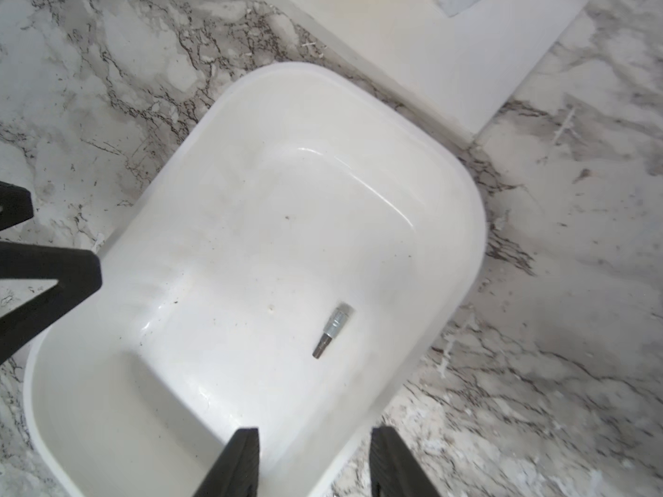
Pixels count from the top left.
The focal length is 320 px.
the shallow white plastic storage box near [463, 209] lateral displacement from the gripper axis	right 8 centimeters
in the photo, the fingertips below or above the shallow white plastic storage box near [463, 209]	below
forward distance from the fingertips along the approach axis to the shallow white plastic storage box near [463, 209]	9 centimeters
